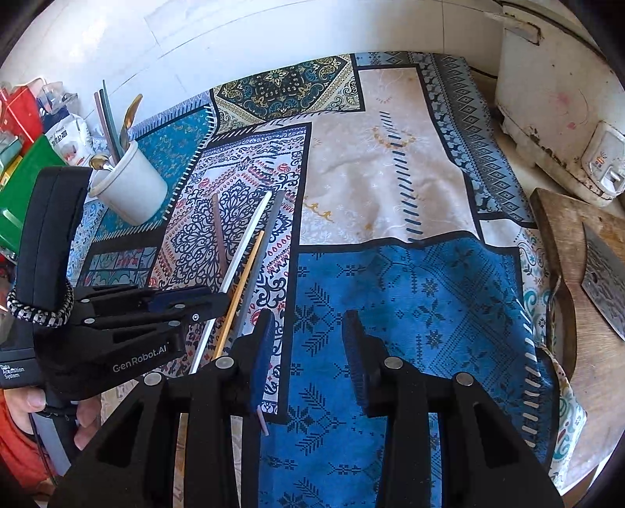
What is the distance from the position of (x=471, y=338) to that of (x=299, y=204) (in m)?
0.18

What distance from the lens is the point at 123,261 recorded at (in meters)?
0.26

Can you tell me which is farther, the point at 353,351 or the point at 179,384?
the point at 353,351

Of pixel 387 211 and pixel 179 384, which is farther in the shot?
pixel 387 211

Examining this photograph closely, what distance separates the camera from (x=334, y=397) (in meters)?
0.14

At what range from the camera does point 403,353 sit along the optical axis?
0.463 feet

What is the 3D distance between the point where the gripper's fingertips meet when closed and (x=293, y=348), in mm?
46

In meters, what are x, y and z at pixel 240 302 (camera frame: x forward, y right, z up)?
(0.187, -0.052, -0.035)

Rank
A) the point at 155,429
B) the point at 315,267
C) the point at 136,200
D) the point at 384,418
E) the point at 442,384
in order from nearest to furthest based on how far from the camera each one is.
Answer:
the point at 155,429 → the point at 442,384 → the point at 384,418 → the point at 315,267 → the point at 136,200

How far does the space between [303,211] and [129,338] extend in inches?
6.70

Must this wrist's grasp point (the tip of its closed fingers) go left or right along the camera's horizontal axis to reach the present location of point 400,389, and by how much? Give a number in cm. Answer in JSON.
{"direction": "right", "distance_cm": 2.9}

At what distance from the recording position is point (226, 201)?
0.25m

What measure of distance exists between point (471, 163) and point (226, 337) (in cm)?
29.4

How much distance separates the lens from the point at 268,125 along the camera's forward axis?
0.30m

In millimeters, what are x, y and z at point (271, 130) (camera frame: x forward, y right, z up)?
(299, -48, 178)

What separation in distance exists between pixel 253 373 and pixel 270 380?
0.305 ft

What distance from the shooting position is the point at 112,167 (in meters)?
0.24

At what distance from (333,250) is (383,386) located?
0.13 metres

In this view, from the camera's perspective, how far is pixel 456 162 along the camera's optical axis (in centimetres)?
20.9

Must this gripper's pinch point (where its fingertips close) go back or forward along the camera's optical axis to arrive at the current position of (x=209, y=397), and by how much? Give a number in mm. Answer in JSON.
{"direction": "back", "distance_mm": 68}

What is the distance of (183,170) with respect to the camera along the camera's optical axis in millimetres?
311

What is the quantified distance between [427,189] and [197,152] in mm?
330

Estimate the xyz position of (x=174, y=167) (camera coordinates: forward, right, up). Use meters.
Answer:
(0.326, -0.211, 0.145)

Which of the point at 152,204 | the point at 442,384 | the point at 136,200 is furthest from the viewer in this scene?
the point at 152,204

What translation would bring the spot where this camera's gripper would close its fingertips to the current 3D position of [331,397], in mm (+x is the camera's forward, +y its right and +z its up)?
(13, 16, -57)

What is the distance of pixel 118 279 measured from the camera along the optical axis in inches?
9.57

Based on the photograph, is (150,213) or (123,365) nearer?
(123,365)
